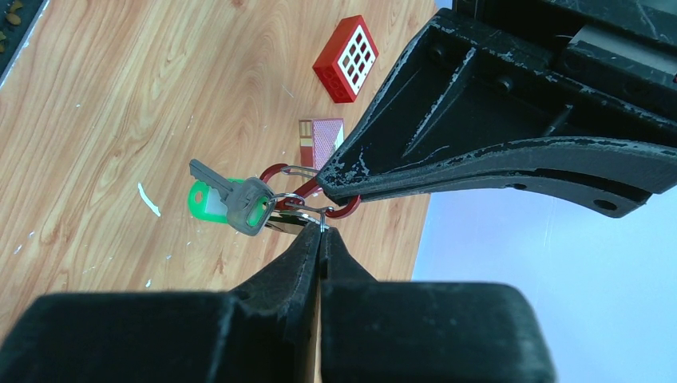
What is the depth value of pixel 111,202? About 262 mm
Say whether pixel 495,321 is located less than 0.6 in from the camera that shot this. No
